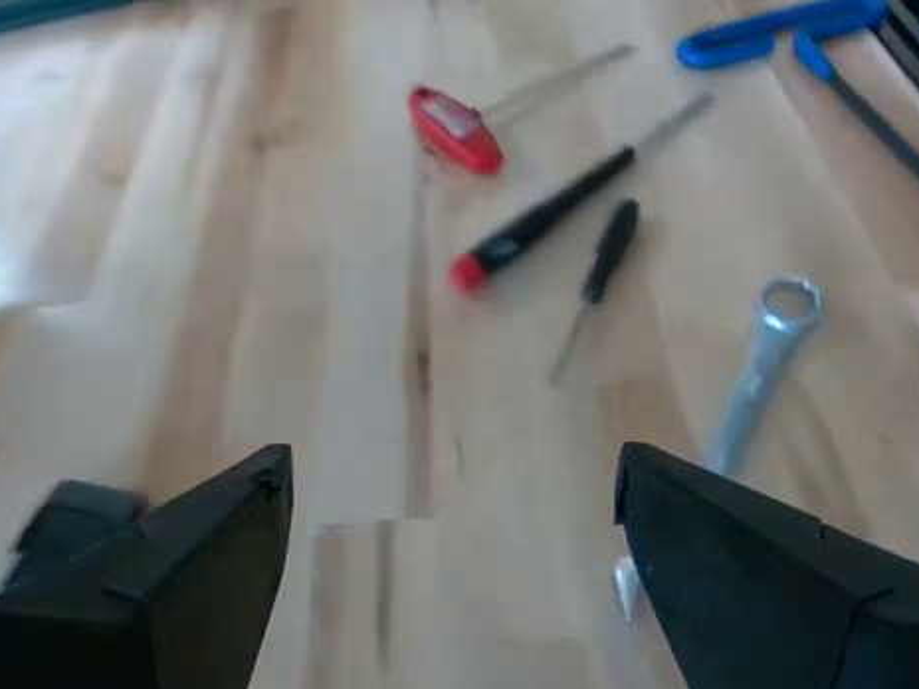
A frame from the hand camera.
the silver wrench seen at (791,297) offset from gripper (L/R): Right by 14 centimetres
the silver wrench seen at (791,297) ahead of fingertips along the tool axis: 14 centimetres
